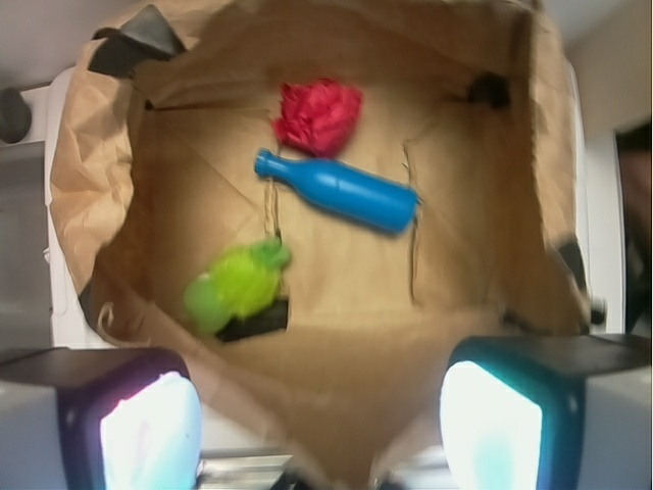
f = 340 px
How far back from the paper bag at (92, 183) is the point at (222, 274) along the optical axis? Roughly is fine.
That's about 70 millimetres.
How far back from the point at (319, 109) is the point at (352, 134) along the optical axis? Roughly is fine.
That's about 41 millimetres.
At what distance from the camera does the red paper ball at (319, 115) appear? Roughly is fine.
It's 209 millimetres away.
How far away does the point at (154, 28) sit from the point where this was shot? Roughly is fine.
Depth: 134 millimetres.
